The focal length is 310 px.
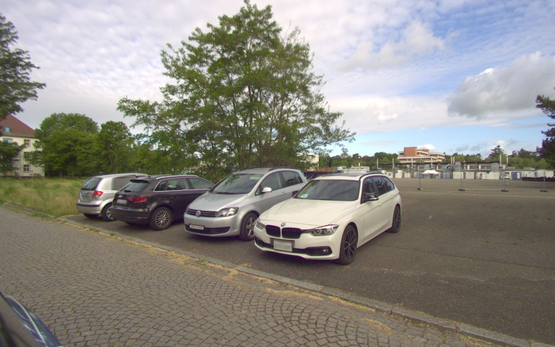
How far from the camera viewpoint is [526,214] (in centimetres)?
924

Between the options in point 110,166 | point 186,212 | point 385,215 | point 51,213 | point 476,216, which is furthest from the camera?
point 110,166

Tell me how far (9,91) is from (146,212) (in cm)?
6357

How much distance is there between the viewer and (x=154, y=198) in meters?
8.18

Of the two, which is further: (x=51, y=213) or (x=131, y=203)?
(x=51, y=213)

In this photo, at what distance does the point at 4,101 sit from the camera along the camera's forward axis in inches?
2080

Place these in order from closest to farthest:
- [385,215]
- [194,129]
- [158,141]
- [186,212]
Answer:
1. [385,215]
2. [186,212]
3. [158,141]
4. [194,129]

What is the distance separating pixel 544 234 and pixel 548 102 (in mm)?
40560

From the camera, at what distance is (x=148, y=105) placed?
563 inches

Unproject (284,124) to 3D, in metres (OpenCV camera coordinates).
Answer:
(0.32, -2.23, 14.45)

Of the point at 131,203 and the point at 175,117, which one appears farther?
the point at 175,117

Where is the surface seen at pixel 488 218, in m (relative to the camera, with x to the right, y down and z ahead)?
(5.96, 1.24, 8.75)

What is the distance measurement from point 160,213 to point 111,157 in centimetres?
6121

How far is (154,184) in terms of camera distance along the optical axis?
829 centimetres

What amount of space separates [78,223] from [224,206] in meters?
6.11

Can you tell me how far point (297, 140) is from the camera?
18113 millimetres

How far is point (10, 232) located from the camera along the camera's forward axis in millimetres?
7870

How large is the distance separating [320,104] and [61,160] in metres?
66.2

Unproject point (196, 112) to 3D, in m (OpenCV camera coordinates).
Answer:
(-3.78, -2.81, 14.41)

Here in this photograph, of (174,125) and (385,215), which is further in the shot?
(174,125)

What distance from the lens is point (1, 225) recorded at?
903cm

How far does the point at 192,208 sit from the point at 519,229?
25.3ft

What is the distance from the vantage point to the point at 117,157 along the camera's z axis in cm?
5761
